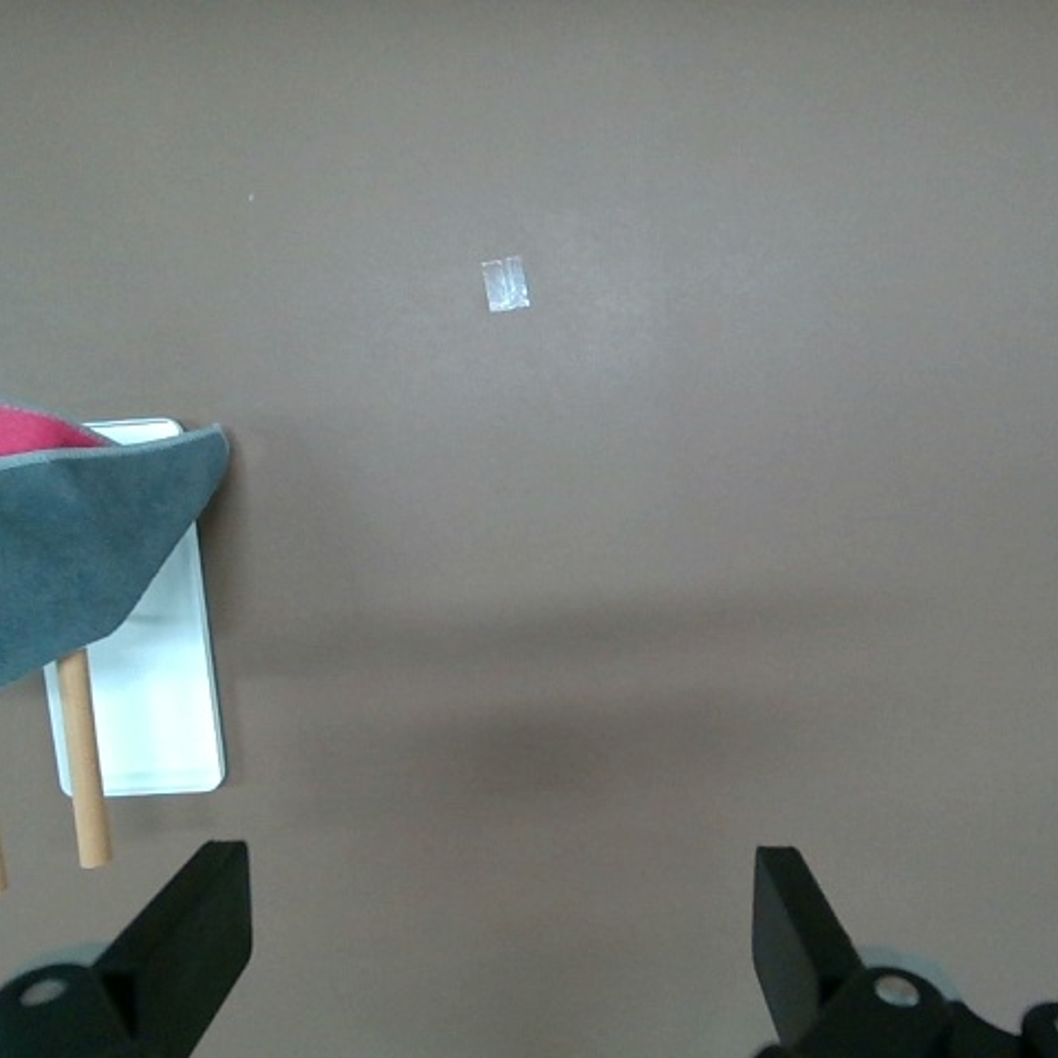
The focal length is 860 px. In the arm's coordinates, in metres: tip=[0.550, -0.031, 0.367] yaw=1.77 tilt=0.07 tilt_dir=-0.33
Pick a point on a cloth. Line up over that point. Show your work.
Cloth: at (5, 576)
Where the gripper would land: (565, 549)
Error right in the picture ≈ -0.245 m
Error up in the picture ≈ 0.019 m, ignoring height (the point only appears below the landing spot because of the viewpoint)
Picture right, in the arm's axes = (cos(yaw), sin(yaw)) = (cos(1.77), sin(1.77)) = (-0.198, 0.980)
Picture up, in the arm's axes = (-sin(yaw), cos(yaw)) = (-0.980, -0.198)
Move = error right × picture right + error up × picture up = -0.245 × (-0.198, 0.980) + 0.019 × (-0.980, -0.198) = (0.030, -0.244) m
Goal = tip + move = (0.550, -0.031) + (0.030, -0.244) = (0.580, -0.275) m
Distance to move = √(0.030² + (-0.244)²) = 0.246 m
Lined up before the move (within 0.02 m)? 0.246 ≥ 0.02, so no
